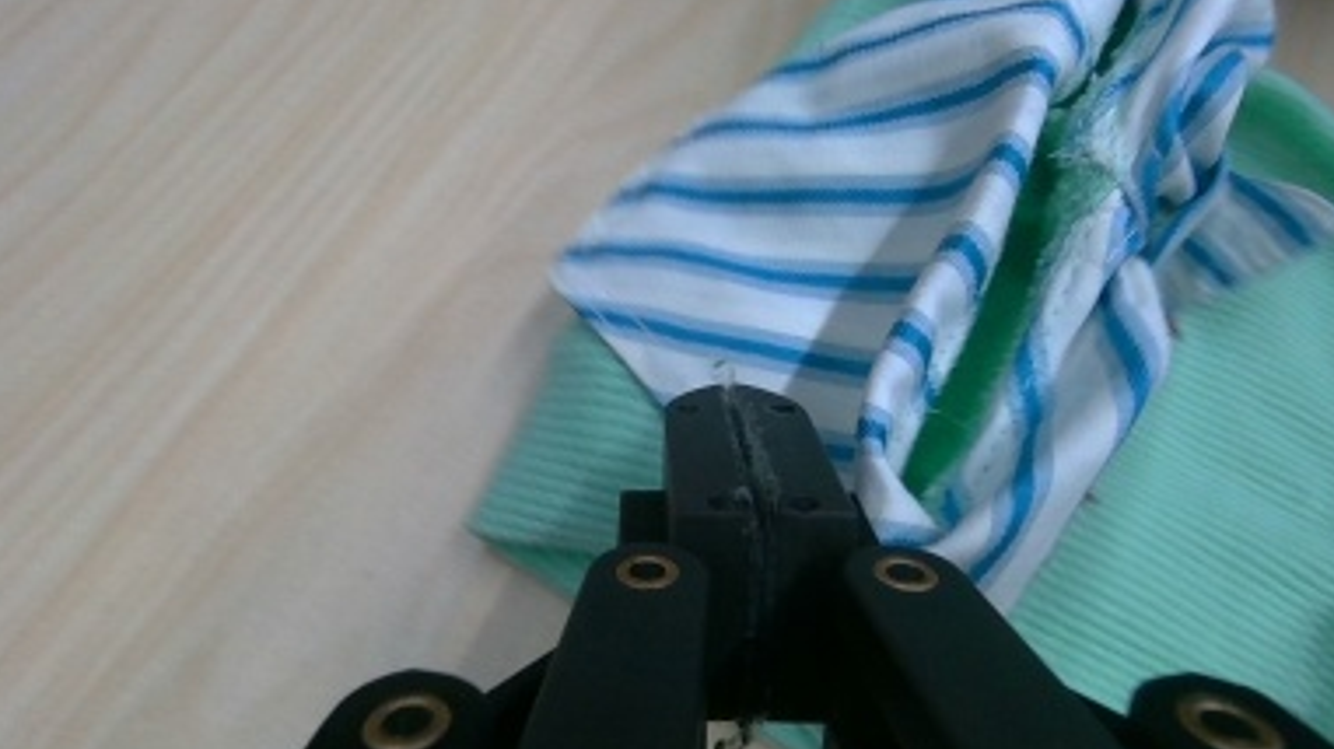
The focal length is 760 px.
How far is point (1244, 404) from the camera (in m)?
0.150
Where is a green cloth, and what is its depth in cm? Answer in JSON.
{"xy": [1220, 572], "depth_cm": 13.7}
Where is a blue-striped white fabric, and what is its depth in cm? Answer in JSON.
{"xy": [782, 264], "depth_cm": 13.5}
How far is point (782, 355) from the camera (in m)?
0.129
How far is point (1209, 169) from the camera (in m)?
0.150
